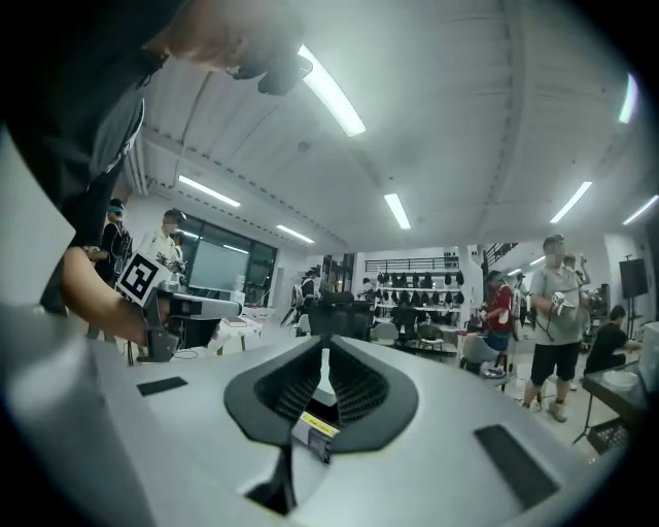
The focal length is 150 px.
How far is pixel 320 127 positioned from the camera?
148.6cm

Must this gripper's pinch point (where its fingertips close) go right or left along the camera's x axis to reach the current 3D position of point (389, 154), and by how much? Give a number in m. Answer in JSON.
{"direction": "right", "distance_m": 0.783}

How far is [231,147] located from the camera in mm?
1736

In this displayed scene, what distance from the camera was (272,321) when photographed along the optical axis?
14.589 feet

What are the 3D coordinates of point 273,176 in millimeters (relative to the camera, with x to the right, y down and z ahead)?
(-978, -1447, 2388)

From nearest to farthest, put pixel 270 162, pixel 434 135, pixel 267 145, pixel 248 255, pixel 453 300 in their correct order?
1. pixel 434 135
2. pixel 267 145
3. pixel 270 162
4. pixel 453 300
5. pixel 248 255

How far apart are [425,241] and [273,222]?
4308 millimetres

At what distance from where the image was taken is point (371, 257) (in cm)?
637.4

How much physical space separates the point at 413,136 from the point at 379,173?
743 millimetres

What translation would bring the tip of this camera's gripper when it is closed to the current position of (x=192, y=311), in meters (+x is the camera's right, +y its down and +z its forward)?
(-0.189, 0.019, 0.065)

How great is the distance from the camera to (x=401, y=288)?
335.6 cm

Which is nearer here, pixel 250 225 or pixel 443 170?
pixel 443 170

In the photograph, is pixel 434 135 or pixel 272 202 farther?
pixel 272 202

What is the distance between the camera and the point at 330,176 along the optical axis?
7.598ft

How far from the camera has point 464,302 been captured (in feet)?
9.019

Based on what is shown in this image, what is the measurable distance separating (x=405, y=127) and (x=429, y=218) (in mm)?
2218

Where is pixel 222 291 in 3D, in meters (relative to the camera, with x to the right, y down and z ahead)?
(-3.134, 0.901, 3.968)

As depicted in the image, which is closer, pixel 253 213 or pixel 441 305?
pixel 441 305

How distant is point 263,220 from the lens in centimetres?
381.6

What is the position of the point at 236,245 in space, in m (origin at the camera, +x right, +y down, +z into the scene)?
(-2.815, -0.462, 4.229)

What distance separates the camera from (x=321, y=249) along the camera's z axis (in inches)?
202.49

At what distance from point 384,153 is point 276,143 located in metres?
1.438

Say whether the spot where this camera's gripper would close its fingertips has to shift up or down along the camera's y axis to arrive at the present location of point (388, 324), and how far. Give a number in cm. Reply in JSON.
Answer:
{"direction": "down", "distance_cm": 96.1}

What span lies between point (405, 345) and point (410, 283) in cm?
138.3

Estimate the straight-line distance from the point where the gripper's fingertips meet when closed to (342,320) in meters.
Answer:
1.373

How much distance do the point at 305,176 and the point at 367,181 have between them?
1022 mm

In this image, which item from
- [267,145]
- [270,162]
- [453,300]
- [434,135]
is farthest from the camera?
[453,300]
